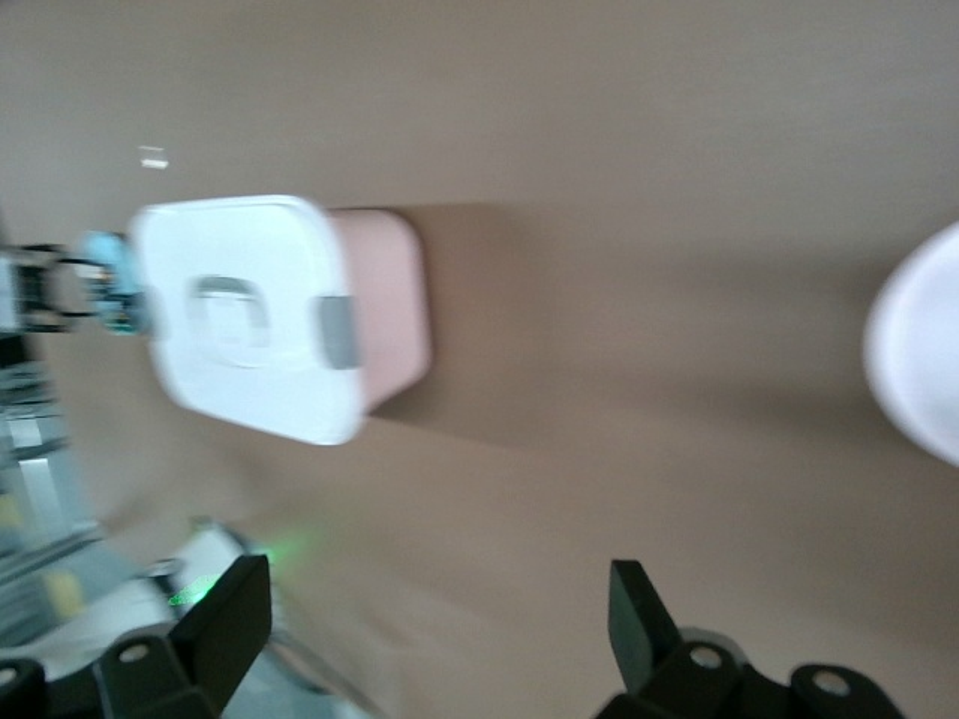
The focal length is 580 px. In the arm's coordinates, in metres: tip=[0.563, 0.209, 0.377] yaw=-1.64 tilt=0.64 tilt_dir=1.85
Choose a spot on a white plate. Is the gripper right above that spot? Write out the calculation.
White plate: pixel (922, 361)
Spot straight below the gripper: (737, 311)
Gap right in the image ~ 0.125 m
Gap up in the image ~ -0.017 m
Image right, in the arm's axes = (cos(yaw), sin(yaw)) = (cos(-1.64), sin(-1.64)) = (-0.069, -0.998)
Image up, in the arm's axes = (-sin(yaw), cos(yaw)) = (0.998, -0.069)
Move = gap right * image right + gap up * image up = 0.125 * (-0.069, -0.998) + (-0.017) * (0.998, -0.069) = (-0.026, -0.124) m
Target = tip + move = (0.563, 0.209) + (-0.026, -0.124) = (0.537, 0.085) m
Length of the move = sqrt((-0.026)**2 + (-0.124)**2) = 0.127 m
Lined up (within 0.02 m)? 0.127 >= 0.02, so no
